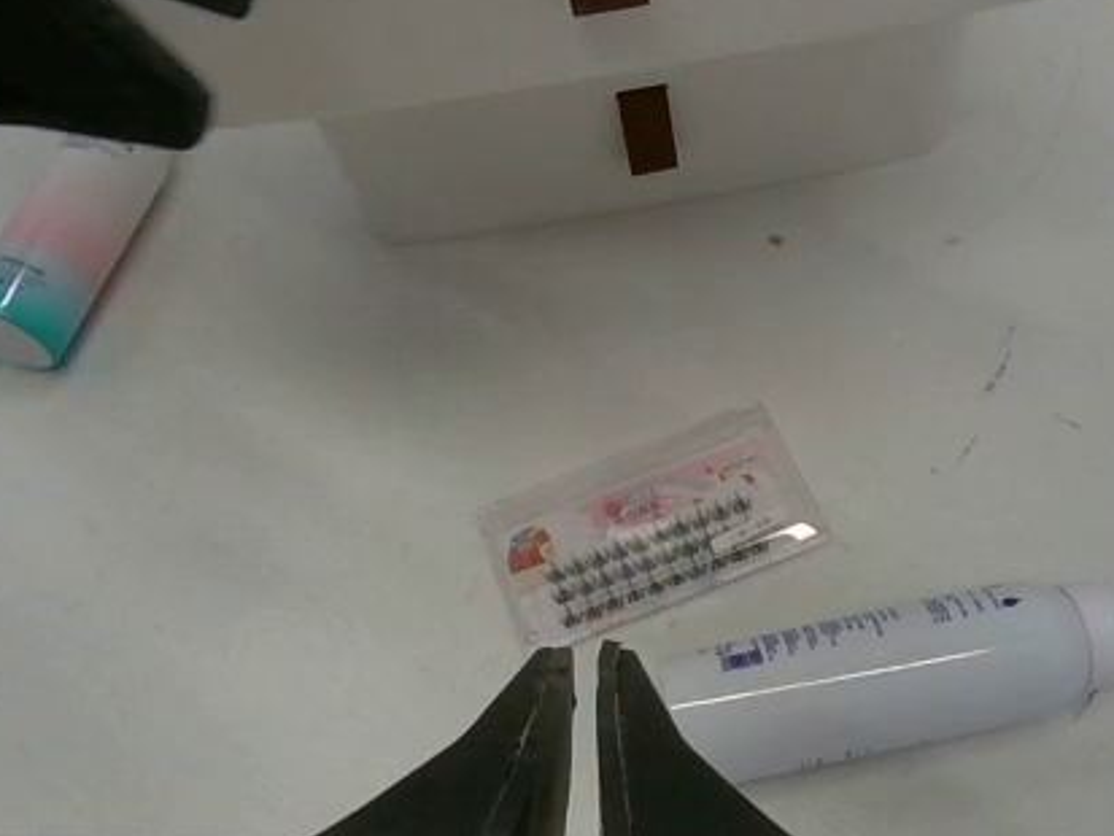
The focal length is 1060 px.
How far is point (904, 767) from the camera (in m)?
0.35
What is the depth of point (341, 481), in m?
0.43
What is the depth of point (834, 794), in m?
0.35
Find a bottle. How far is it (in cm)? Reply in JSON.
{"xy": [829, 691], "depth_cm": 31.9}
